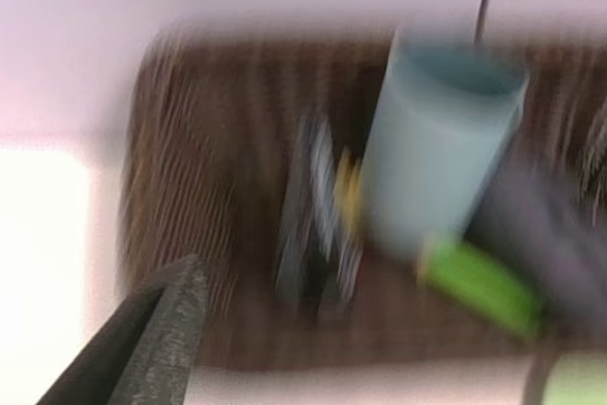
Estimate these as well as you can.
Query: Would pulling the grey cloth located at (538, 228) to the left bring it closer to the centre of the photo?
Result: yes
Query: Drag the teal-grey cup horizontally toward the nearest side edge of the frame. Which of its sides is at the front, left or right?
Result: right
